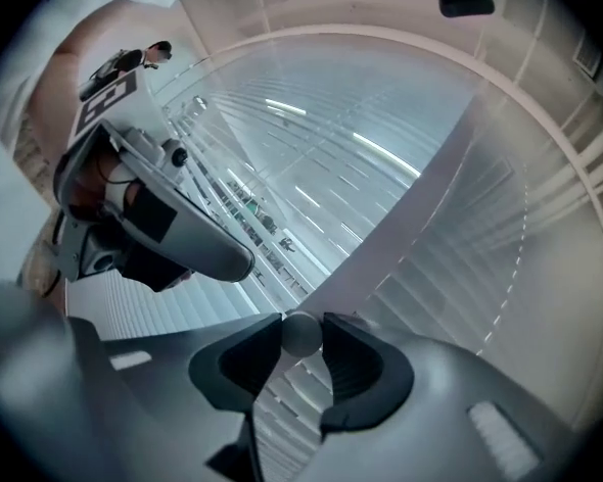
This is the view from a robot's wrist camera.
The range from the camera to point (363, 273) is 10.8 cm.
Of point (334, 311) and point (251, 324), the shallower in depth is point (251, 324).
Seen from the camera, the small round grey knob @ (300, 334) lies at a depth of 10.5 cm.
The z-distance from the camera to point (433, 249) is 13.7 cm.
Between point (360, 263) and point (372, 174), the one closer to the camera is point (360, 263).
